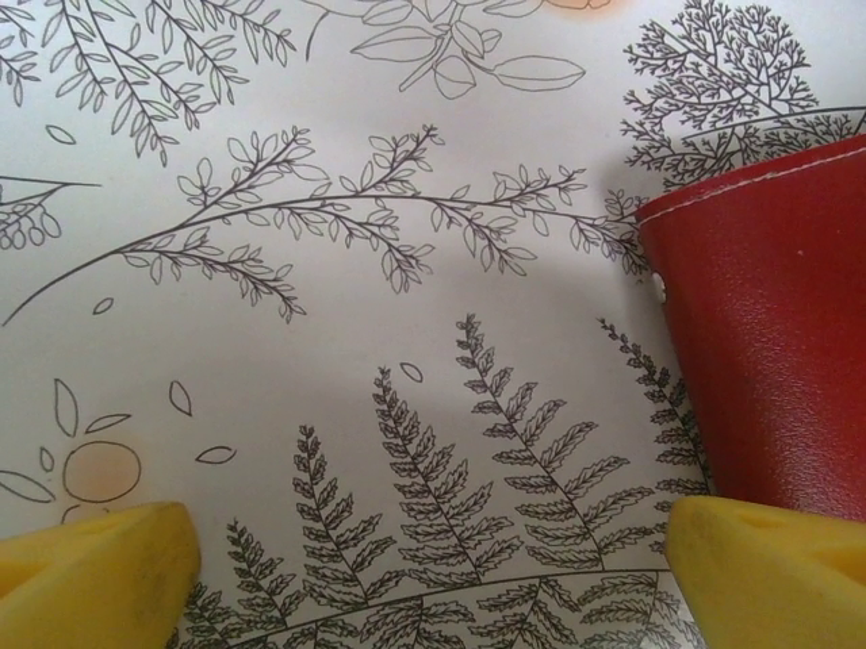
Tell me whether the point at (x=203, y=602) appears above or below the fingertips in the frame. below
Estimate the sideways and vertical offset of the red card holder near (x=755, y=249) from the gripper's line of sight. 58 mm right; 42 mm up
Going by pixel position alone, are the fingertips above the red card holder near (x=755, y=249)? no
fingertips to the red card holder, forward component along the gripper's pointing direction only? 25 mm
